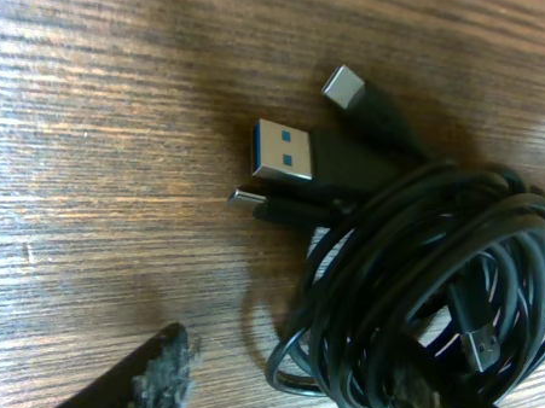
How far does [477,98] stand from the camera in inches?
4.28

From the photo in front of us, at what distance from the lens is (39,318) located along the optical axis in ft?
0.296

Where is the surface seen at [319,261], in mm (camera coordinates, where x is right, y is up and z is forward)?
(12, -15, 103)

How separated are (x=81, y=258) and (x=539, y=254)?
11.6cm

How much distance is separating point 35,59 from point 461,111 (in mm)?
102

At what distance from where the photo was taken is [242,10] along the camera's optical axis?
7.9 centimetres

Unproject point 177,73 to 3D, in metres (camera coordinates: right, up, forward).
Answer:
(-0.019, 0.026, 0.080)

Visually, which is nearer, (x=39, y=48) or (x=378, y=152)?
(x=39, y=48)

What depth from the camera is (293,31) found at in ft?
0.276

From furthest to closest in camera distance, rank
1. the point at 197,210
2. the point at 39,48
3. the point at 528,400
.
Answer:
the point at 528,400, the point at 197,210, the point at 39,48

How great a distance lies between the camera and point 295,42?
85mm

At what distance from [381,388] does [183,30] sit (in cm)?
9.2

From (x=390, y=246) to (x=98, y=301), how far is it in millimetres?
71

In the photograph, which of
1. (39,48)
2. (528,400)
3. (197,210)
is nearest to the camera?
(39,48)

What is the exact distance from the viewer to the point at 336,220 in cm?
9.8

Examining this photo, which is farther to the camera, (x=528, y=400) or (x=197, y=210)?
(x=528, y=400)

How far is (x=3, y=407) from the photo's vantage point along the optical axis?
0.096 m

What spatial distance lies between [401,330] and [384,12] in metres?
0.074

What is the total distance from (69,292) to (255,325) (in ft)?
0.162

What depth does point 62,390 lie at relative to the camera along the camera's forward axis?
0.327ft

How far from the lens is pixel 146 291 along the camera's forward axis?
9.7 centimetres

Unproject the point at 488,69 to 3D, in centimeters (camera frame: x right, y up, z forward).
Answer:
(6.0, 3.8, 10.6)
